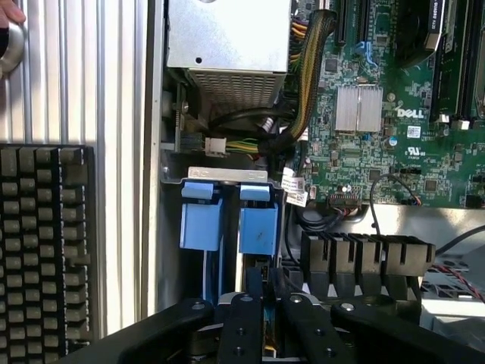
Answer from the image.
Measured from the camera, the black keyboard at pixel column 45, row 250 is 30.2cm away.
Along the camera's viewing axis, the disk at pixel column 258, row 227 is 17.0cm out.
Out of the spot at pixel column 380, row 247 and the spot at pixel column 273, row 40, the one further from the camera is the spot at pixel column 380, row 247.
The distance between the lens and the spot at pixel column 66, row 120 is 32.7cm.
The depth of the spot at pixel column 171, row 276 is 20.5cm.
